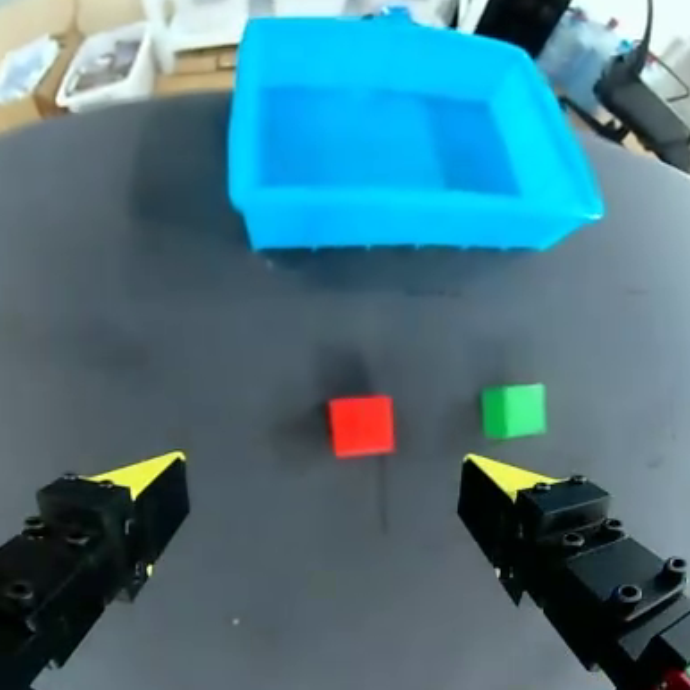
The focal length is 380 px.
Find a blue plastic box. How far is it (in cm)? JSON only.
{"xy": [381, 129], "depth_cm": 26.6}
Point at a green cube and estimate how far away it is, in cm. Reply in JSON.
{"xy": [512, 410], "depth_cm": 19.9}
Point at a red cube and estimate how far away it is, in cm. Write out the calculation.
Location: (361, 420)
Endpoints: (331, 428), (392, 424)
Apparent size = √((392 − 331)² + (428 − 424)²) = 61 px
Physical size ≈ 3.2 cm
Depth = focal length × physical size ÷ apparent size = 380 × 3.2 ÷ 61 = 19.9 cm
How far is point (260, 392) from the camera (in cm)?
21.7
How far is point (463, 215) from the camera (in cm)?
20.1
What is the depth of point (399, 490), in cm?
21.0
